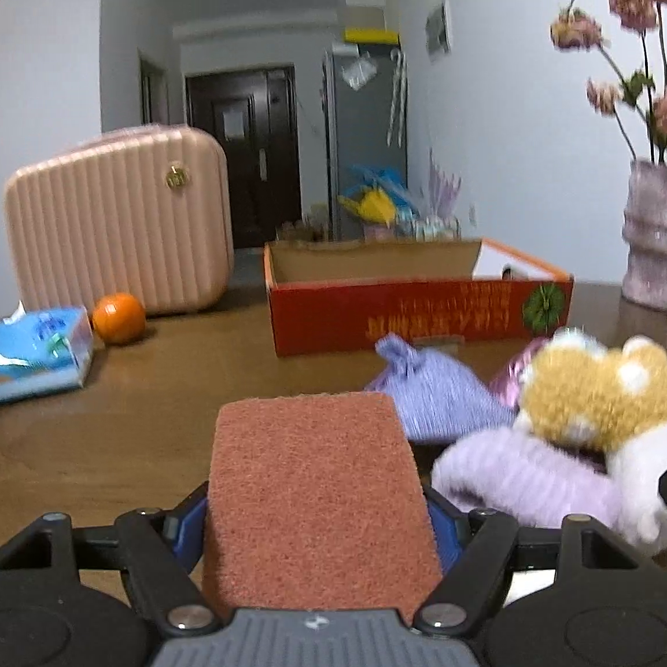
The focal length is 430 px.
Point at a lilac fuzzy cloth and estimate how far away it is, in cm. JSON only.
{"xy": [509, 471], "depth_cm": 18.5}
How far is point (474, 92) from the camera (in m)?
1.480
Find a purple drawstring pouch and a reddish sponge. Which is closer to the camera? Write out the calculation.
Purple drawstring pouch: at (441, 401), depth ≈ 24.9 cm
Reddish sponge: at (319, 518), depth ≈ 12.1 cm
Compare the depths: 12.1 < 24.9
Closer to the camera: reddish sponge
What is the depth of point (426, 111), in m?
2.144
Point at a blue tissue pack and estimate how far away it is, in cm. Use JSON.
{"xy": [33, 354], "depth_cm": 33.6}
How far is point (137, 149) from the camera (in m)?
0.416
